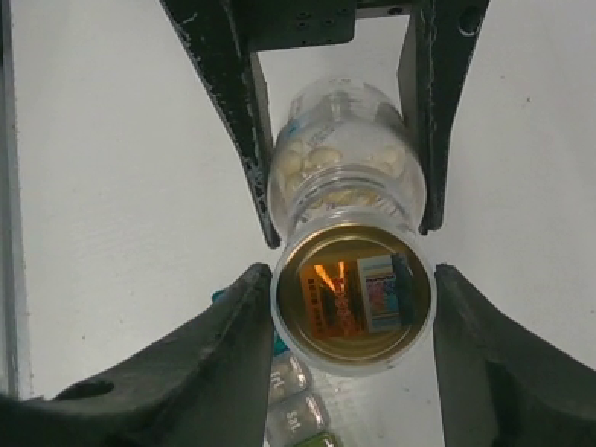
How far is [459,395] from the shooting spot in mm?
108

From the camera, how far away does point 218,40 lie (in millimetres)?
174

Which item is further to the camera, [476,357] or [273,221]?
[273,221]

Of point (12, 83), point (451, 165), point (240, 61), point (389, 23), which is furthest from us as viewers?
point (12, 83)

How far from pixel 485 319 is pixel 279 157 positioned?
98mm

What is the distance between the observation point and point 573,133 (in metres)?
0.439

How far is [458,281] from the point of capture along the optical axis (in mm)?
126

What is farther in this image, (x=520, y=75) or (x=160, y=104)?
(x=160, y=104)

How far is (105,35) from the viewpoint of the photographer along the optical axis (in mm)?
520

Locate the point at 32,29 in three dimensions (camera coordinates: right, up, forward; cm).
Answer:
(-22.8, 16.8, 53.3)

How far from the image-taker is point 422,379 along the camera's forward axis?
0.405 meters

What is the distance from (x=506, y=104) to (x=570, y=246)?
0.402 feet

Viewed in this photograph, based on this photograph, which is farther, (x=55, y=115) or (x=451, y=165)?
(x=55, y=115)

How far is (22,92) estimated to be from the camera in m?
0.516

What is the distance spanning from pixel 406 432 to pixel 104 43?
15.58 inches

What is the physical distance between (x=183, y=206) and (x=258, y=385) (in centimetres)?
35.5

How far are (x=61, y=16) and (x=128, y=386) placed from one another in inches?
20.82

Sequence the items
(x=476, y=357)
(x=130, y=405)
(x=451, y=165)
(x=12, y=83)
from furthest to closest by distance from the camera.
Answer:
(x=12, y=83), (x=451, y=165), (x=476, y=357), (x=130, y=405)

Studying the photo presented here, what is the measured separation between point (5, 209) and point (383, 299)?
42.8 centimetres

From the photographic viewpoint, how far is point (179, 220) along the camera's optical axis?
0.463m

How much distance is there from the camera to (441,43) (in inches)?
6.89

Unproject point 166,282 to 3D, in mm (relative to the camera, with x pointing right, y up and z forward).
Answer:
(-95, -44, 451)

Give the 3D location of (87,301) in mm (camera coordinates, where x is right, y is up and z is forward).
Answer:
(-153, -57, 456)
